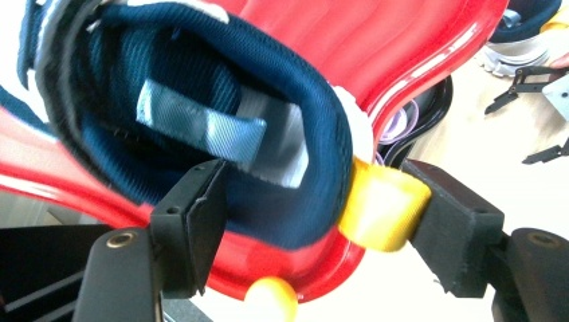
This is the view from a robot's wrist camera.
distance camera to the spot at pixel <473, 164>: 0.43 m
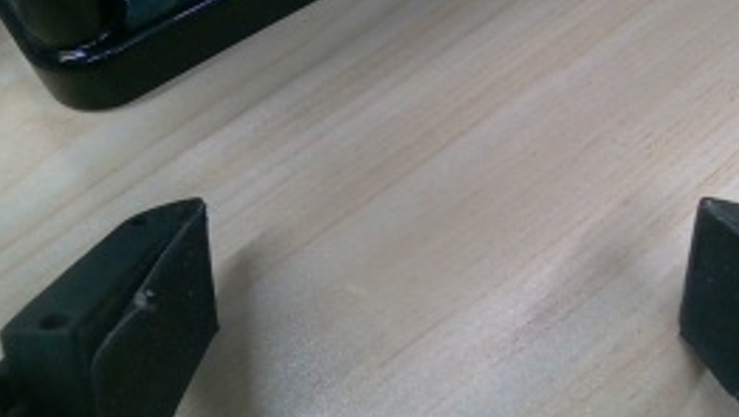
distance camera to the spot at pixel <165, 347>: 0.08 m
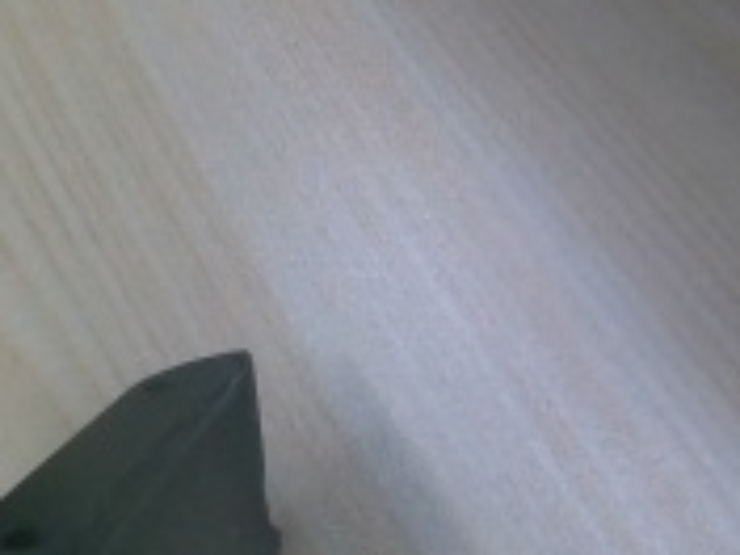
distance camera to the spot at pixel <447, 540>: 0.10 m
